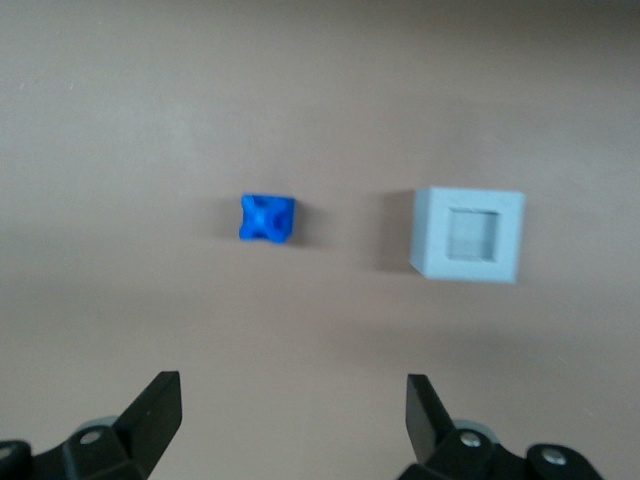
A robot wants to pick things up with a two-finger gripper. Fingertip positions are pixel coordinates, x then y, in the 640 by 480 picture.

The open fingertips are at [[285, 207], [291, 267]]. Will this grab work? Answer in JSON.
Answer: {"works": false, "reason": "finger_hits_object"}

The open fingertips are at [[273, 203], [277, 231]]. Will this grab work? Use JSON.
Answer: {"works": false, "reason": "too_narrow"}

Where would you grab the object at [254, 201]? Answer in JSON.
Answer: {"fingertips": [[234, 215], [299, 217]]}

